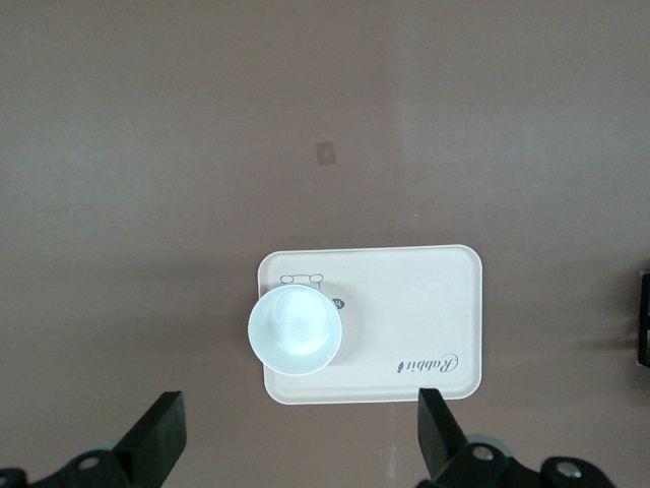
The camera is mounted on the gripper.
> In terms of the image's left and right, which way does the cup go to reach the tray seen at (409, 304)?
right
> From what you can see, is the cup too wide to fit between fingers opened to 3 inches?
yes
